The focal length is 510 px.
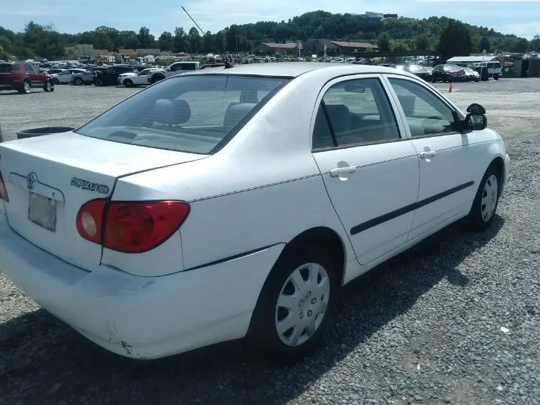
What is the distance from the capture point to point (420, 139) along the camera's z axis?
3882 millimetres

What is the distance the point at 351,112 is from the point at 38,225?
6.70 ft

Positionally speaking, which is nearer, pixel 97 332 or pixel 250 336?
pixel 97 332

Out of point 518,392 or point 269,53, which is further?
point 269,53

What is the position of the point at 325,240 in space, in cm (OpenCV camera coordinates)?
(34, 23, 309)

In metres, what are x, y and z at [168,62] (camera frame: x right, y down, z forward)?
(-12.38, -17.08, 62.88)

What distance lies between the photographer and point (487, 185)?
16.4 feet

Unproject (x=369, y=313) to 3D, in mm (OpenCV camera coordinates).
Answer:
(691, 776, 3581)

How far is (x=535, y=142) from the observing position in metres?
10.6

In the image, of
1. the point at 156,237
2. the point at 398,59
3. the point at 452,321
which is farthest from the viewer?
the point at 398,59

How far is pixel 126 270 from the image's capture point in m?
2.29

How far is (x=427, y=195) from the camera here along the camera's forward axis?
12.8 ft

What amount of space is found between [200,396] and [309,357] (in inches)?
27.6

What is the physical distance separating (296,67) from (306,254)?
4.56 ft

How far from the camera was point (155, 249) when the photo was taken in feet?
7.35

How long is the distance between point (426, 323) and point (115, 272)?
2146mm

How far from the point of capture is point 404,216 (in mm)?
3683

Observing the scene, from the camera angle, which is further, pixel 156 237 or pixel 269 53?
pixel 269 53

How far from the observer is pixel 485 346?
10.4ft

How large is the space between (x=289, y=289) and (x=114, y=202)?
1111 mm

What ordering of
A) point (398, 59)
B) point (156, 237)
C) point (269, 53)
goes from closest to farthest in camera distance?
point (156, 237)
point (269, 53)
point (398, 59)

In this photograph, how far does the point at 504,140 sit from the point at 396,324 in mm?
8856

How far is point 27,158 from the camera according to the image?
9.16 ft
